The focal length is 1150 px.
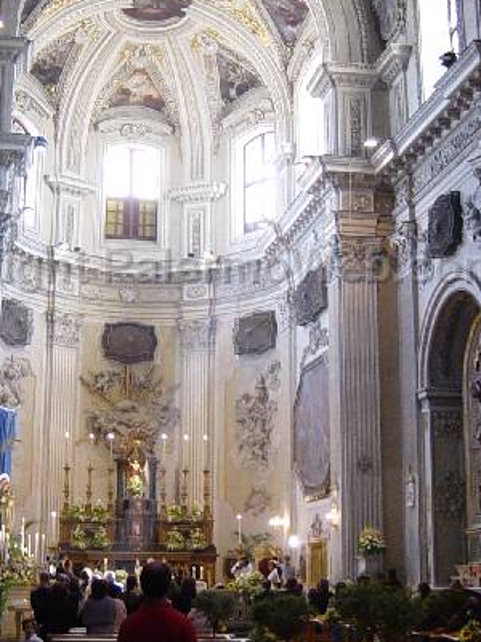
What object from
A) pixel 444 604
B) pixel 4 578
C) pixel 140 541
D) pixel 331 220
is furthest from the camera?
pixel 140 541

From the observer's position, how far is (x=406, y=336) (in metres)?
22.8

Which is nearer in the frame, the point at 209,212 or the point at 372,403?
the point at 372,403

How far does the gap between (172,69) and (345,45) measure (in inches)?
343

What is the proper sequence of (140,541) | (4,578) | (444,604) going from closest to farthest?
(444,604)
(4,578)
(140,541)

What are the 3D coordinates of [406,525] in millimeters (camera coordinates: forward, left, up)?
(22179, -3165, -3895)

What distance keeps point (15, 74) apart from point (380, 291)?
29.0ft

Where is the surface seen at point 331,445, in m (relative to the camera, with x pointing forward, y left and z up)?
(23.74, -1.86, -2.55)

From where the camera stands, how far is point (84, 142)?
1268 inches

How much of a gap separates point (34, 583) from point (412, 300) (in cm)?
901

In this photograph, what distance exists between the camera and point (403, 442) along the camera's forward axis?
22.5m

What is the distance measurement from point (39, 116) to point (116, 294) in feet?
17.6

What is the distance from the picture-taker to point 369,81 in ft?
80.1

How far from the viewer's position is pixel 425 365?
2161cm

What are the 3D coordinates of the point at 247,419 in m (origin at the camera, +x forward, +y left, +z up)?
(30.24, -0.19, -2.58)

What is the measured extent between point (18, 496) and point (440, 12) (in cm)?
1545

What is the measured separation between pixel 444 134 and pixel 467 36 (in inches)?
70.9

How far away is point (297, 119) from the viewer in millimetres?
28977

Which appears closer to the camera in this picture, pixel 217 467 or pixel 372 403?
pixel 372 403

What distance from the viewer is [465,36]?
20.2m

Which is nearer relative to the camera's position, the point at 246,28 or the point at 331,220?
the point at 331,220

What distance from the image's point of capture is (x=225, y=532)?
29657 mm

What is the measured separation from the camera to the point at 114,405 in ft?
102
